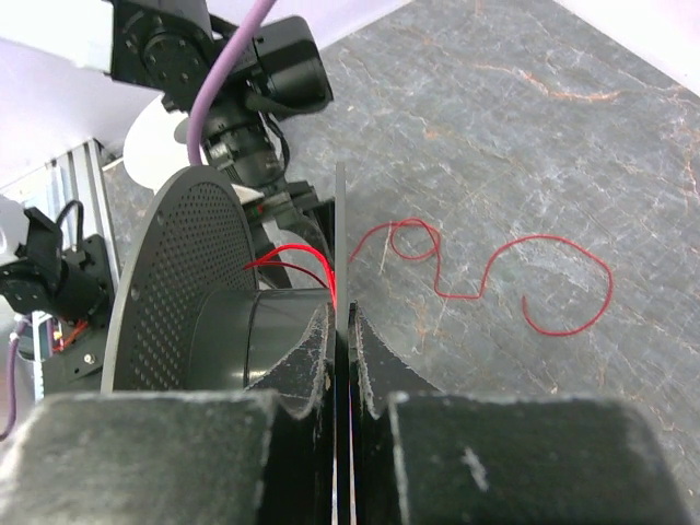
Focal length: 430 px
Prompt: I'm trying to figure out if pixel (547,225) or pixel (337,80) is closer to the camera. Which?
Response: Pixel (547,225)

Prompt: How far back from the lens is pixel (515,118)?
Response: 20.5 in

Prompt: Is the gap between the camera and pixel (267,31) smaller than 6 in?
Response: No

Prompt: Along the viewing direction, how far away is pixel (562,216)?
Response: 17.6 in

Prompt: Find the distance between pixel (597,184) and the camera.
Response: 17.9 in

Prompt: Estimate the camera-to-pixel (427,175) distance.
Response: 20.2 in

